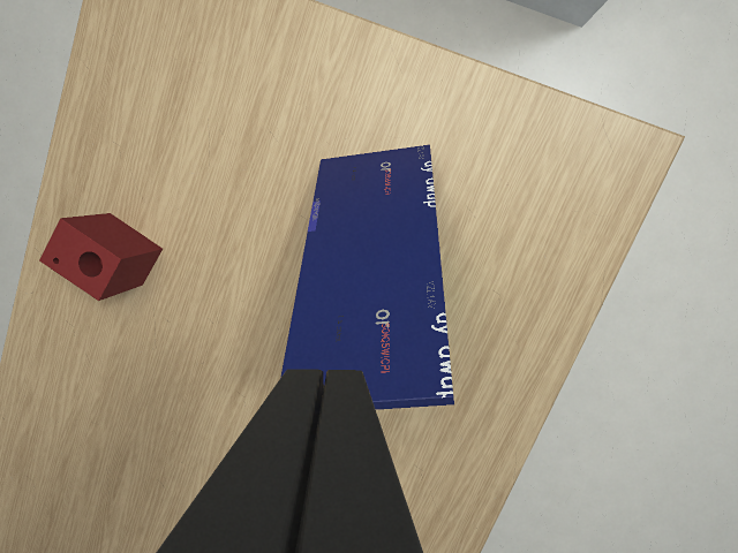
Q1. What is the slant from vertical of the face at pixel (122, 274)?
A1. 0 degrees

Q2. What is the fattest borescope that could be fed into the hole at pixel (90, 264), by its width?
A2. 21mm

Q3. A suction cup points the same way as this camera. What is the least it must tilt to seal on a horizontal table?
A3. 13 degrees

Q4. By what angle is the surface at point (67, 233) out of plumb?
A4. 89 degrees

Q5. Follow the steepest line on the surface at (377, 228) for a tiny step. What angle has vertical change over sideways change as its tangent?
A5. 56 degrees

